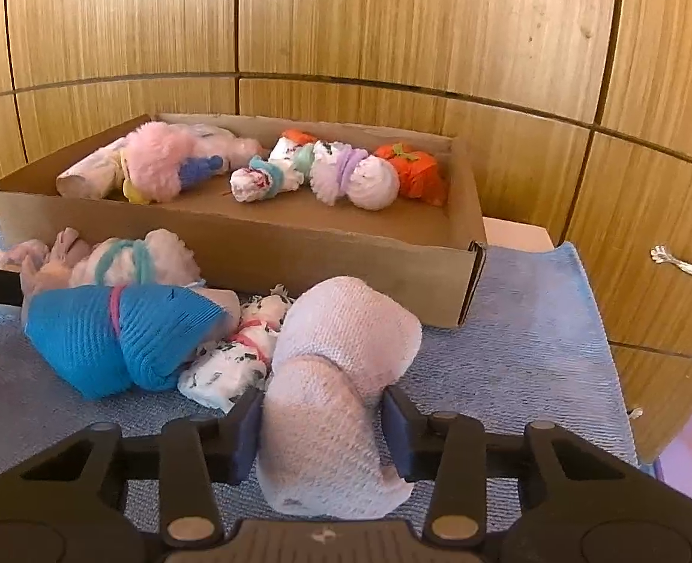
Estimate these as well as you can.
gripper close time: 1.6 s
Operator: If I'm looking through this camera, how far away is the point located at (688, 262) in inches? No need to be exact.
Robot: 15
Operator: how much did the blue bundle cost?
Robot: Can't tell from the photo.
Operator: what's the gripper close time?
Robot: 1.6 s
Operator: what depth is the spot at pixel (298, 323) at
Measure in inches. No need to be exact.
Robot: 6
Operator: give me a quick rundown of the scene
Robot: A dark two-jaw gripper is at a pale cloth bundle on a blue-grey cloth surface. More wrapped bundles, including a bright blue one, lie to the left, and an open cardboard box behind holds several others in pink, white and orange. Wood-grain panels fill the background.
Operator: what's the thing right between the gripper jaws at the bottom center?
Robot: It's a pale pinkish-white cloth bundle, pinched in around the middle.
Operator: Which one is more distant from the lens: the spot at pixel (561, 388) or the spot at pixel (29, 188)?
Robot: spot at pixel (29, 188)
